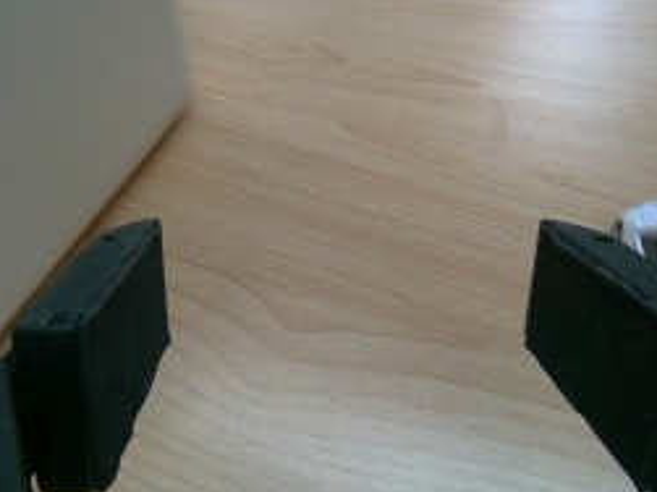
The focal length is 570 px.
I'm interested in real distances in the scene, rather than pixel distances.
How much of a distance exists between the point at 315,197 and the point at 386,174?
1.33 inches

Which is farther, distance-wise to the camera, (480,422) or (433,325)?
(433,325)

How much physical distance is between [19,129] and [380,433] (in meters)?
0.151

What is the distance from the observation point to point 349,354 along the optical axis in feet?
0.653

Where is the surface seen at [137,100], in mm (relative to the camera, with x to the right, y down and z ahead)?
(-80, -61, 231)

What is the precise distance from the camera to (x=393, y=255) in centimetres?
22.5

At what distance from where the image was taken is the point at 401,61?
11.89 inches

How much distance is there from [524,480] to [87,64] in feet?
0.651

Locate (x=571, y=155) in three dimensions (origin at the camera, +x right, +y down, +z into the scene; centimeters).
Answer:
(10.8, -4.0, 25.7)

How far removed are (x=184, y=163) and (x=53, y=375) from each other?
201 millimetres

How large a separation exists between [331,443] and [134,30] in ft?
0.554

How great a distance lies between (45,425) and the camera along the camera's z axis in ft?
0.224

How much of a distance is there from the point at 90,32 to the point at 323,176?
0.359 ft

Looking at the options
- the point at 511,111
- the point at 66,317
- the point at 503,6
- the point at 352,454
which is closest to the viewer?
the point at 66,317

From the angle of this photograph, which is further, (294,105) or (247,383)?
(294,105)

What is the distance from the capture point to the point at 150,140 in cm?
24.9

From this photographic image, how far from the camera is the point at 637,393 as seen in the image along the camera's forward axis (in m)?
0.077

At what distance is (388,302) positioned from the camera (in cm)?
21.2

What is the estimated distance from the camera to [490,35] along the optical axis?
0.316 meters

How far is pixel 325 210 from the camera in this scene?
239mm

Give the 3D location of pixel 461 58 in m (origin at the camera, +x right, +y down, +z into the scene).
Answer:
(0.071, -0.100, 0.303)

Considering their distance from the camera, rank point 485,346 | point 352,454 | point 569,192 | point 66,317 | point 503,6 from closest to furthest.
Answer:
point 66,317
point 352,454
point 485,346
point 569,192
point 503,6

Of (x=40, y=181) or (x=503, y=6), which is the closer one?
(x=40, y=181)
